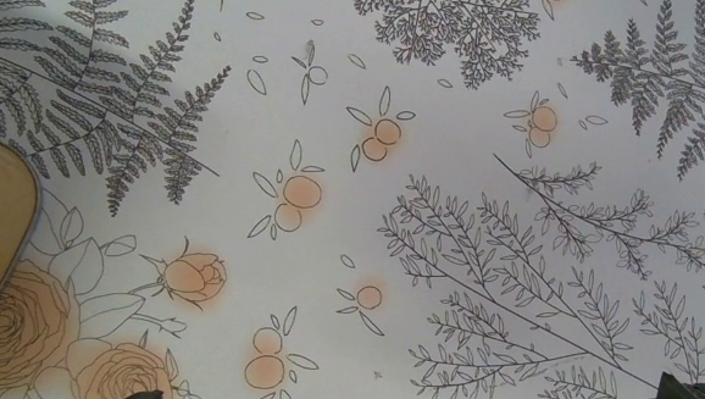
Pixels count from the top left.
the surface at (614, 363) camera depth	185 mm
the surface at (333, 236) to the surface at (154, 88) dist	77 mm
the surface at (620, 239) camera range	192 mm
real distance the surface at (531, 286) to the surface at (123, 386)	142 mm
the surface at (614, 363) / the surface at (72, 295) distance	189 mm
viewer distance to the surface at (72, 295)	173 mm
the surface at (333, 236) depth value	183 mm
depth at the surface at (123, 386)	171 mm
